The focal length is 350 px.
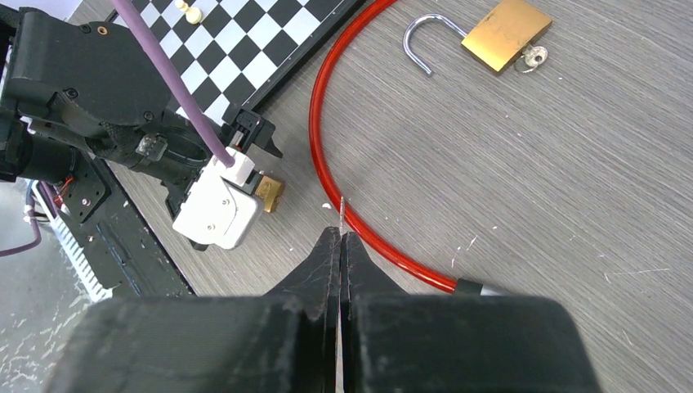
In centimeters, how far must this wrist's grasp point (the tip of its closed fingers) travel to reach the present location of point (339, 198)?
22.7

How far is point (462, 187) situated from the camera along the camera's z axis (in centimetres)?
34.3

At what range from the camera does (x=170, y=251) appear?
1.472 feet

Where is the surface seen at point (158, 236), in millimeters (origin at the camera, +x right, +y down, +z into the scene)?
(-248, 50, 460)

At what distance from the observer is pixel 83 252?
0.493 meters

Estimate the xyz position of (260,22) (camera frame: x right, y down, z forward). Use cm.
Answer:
(-10.8, -21.5, 43.1)

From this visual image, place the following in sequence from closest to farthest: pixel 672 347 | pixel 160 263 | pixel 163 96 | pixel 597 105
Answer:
pixel 163 96 < pixel 672 347 < pixel 597 105 < pixel 160 263

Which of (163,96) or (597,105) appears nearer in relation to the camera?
(163,96)

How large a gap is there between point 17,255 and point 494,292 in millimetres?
679

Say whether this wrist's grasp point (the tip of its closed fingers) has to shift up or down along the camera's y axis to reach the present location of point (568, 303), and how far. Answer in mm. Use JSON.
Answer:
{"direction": "down", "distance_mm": 73}

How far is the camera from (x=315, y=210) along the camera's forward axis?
391 mm

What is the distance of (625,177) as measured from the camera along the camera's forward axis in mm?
299

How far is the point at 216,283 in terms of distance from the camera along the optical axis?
0.418 meters

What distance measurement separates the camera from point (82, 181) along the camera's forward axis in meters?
0.511

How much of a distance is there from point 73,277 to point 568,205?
2.031 ft

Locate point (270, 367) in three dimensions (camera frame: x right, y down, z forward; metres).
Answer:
(-0.007, 0.016, 0.033)

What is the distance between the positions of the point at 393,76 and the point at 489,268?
0.221m

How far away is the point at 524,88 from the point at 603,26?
0.087m

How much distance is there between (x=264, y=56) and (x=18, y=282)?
509 mm

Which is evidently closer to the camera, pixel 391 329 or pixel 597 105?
pixel 391 329

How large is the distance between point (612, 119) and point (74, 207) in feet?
2.192

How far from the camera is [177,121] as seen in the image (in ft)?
0.919

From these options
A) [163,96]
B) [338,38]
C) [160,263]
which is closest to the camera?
[163,96]

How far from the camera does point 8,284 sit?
1.762 ft

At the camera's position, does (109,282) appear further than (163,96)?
Yes

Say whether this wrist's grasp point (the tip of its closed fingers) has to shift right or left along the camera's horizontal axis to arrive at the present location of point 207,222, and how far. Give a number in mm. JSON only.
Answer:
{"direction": "left", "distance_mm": 96}

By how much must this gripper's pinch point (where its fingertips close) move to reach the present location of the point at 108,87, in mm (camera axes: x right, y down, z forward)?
(-139, -82, 57)
